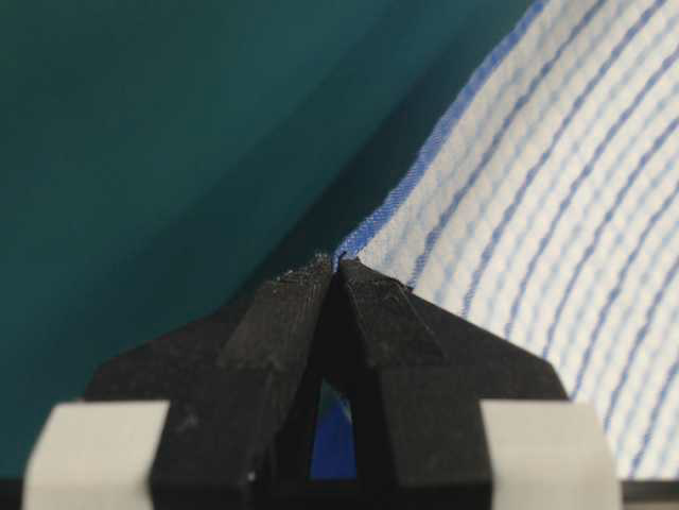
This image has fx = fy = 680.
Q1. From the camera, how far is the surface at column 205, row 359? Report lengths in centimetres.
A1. 10

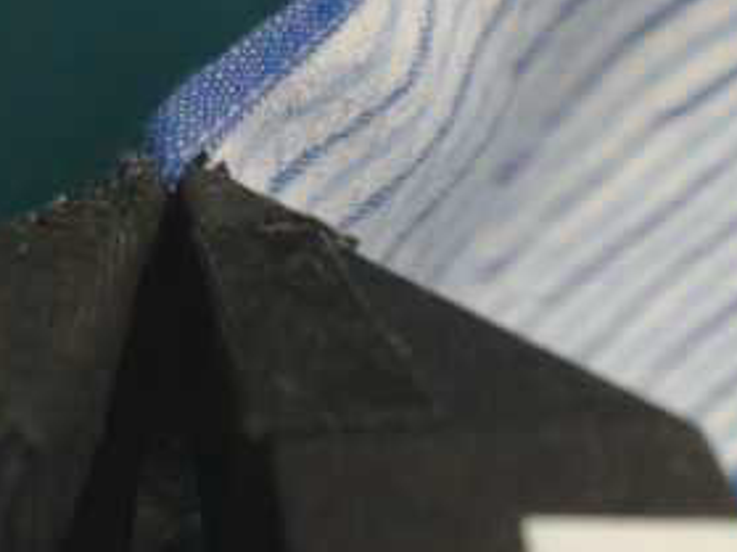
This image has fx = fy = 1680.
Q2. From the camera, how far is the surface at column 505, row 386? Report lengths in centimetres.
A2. 10

